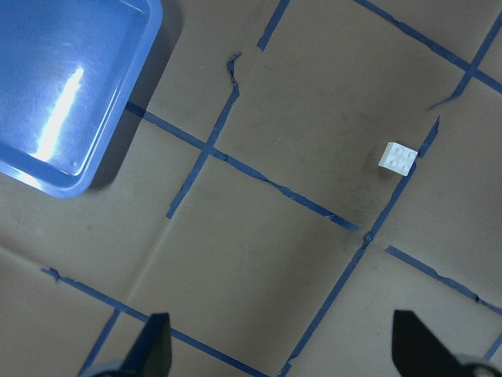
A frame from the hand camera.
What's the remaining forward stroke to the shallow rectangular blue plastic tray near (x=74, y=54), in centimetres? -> 29.3 cm or so.
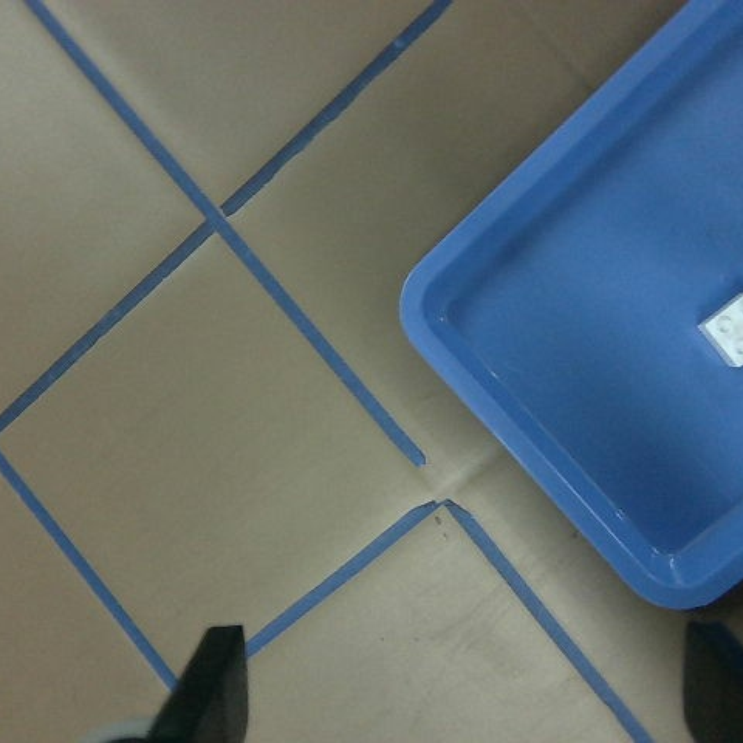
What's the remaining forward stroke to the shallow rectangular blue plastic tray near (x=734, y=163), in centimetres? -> 29.3 cm or so.
